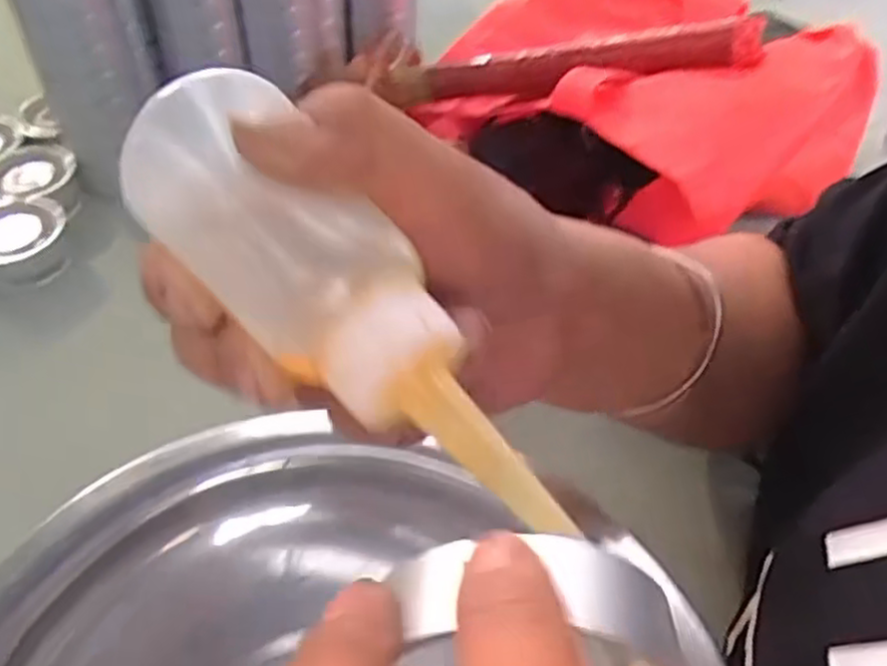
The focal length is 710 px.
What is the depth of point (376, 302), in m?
0.14
